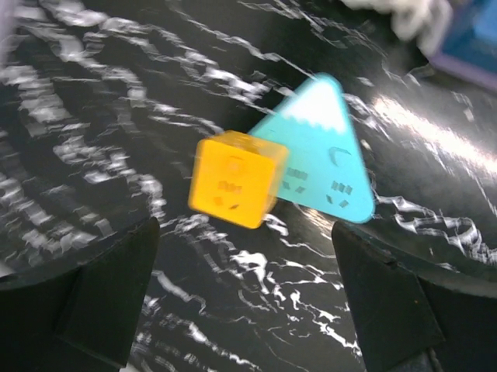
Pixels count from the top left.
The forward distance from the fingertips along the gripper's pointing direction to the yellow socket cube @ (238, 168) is 7.8 cm.
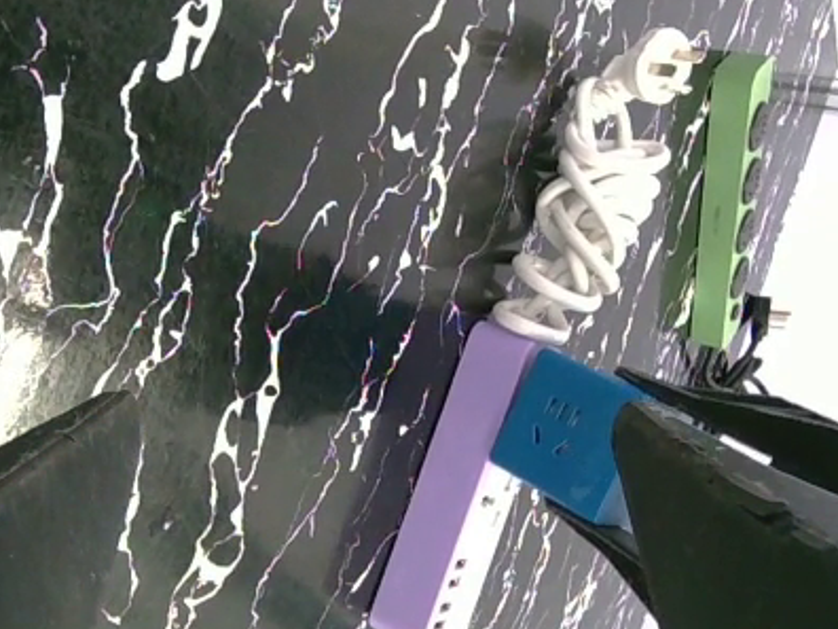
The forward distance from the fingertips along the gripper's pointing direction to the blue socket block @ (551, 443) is 10.8 cm.
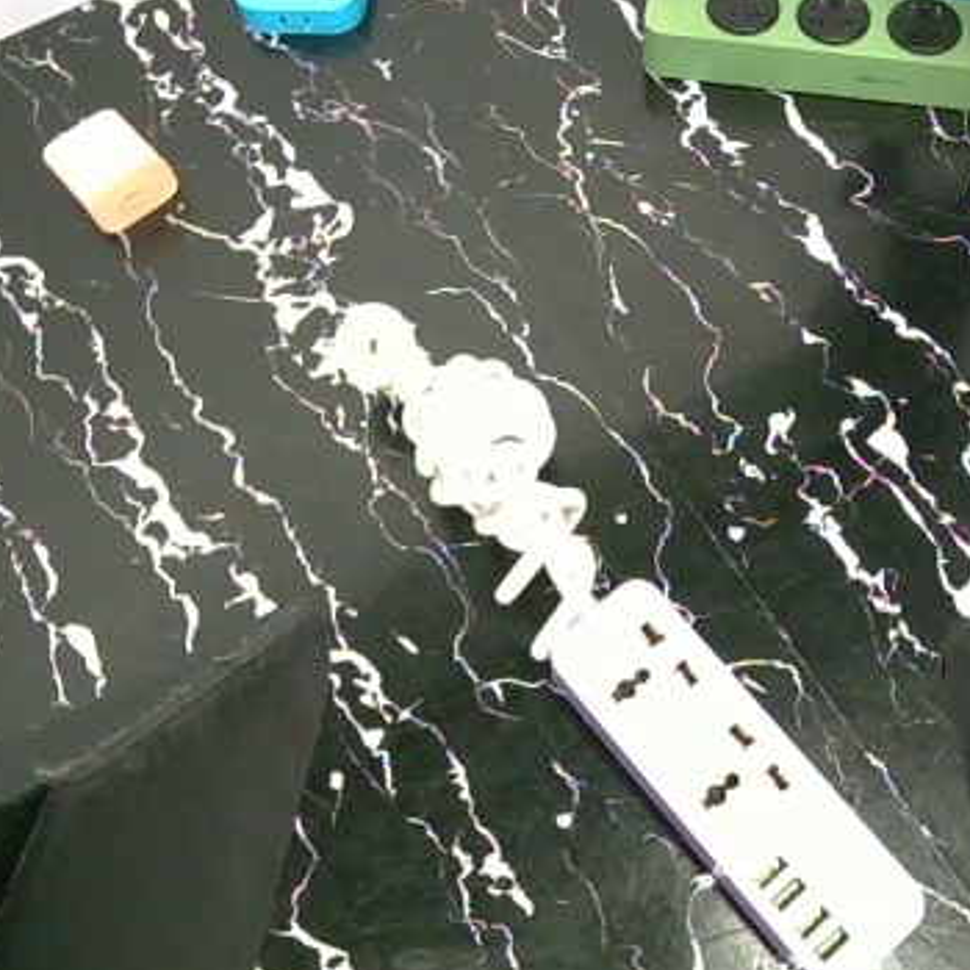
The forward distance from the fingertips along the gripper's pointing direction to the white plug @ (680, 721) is 11.3 cm.
